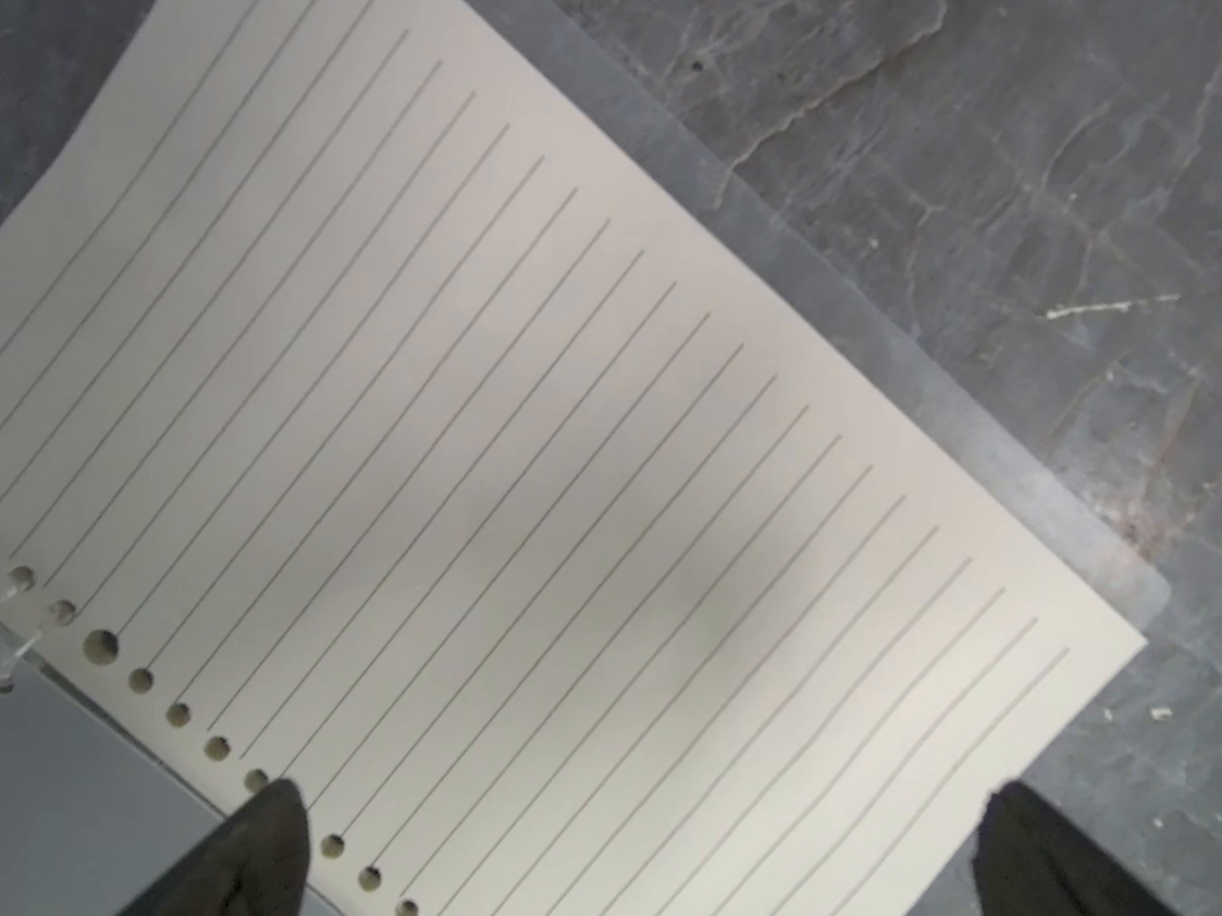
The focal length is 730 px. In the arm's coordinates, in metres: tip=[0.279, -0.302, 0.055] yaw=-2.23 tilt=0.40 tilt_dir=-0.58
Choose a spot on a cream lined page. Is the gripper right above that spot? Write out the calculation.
Cream lined page: pixel (472, 432)
Spot straight below the gripper: (658, 649)
Gap right in the picture ≈ -0.036 m
Gap up in the picture ≈ 0.040 m
Picture right, in the arm's axes = (cos(yaw), sin(yaw)) = (cos(-2.23), sin(-2.23)) = (-0.612, -0.790)
Picture up, in the arm's axes = (-sin(yaw), cos(yaw)) = (0.790, -0.612)
Move = gap right * picture right + gap up * picture up = -0.036 * (-0.612, -0.790) + 0.040 * (0.790, -0.612) = (0.054, 0.004) m
Target = tip + move = (0.279, -0.302) + (0.054, 0.004) = (0.333, -0.298) m
Length of the move = sqrt(0.054^2 + 0.004^2) = 0.054 m
Lined up (within 0.02 m)? 0.054 >= 0.02, so no
